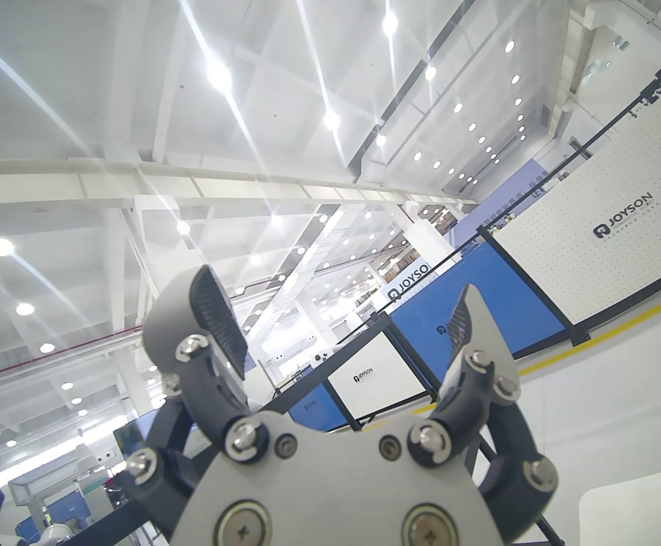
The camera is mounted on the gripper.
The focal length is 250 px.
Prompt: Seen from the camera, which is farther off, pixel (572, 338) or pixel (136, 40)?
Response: pixel (136, 40)

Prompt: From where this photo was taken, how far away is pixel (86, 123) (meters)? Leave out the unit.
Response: 4.19

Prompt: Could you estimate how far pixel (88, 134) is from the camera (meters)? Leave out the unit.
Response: 4.35

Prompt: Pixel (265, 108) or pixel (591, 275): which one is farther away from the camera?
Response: pixel (265, 108)

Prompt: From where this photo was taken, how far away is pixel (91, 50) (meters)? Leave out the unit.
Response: 3.43

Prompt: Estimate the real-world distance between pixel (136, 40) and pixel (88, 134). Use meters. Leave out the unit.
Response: 1.98

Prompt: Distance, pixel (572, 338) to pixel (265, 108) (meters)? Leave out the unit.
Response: 7.38

